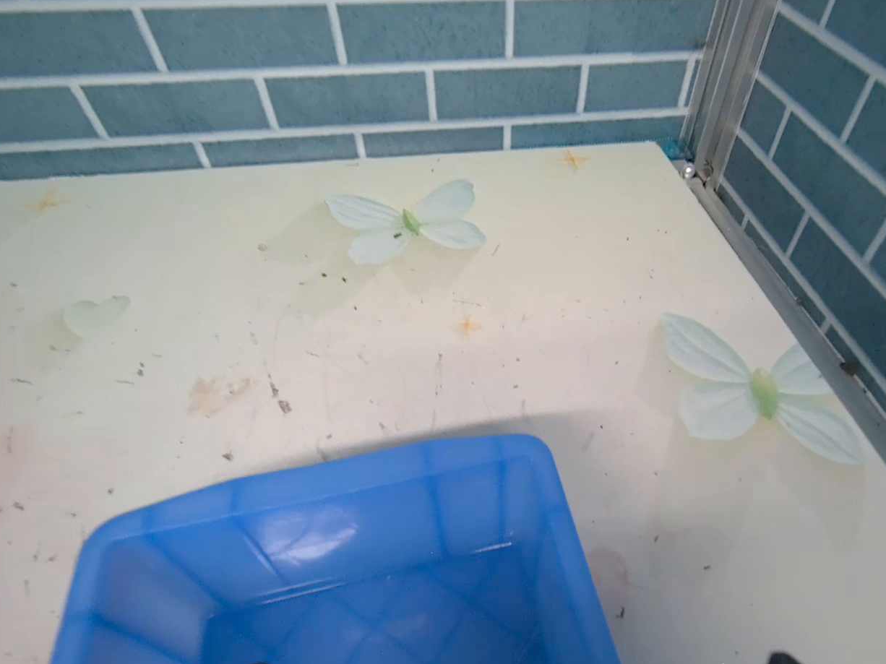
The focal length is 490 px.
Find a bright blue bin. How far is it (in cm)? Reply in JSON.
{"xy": [390, 571], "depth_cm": 18.6}
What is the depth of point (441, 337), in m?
0.27
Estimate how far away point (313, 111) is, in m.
0.38
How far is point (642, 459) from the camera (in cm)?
22.5
